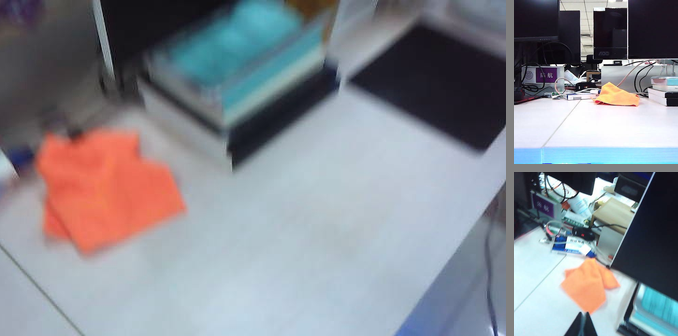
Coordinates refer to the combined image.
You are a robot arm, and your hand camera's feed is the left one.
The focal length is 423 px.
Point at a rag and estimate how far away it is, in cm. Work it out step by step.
Pixel: (105, 187)
Opposite edges: (45, 198), (174, 180)
Size in pixels = sqrt((174 - 45)**2 + (198 - 180)**2) = 130 px
True size ~ 18.4 cm
Depth = focal length * true size / size in pixels = 423 * 18.4 / 130 = 59.9 cm
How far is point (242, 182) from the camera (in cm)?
65.9
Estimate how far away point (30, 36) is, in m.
0.588
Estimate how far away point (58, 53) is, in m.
0.636
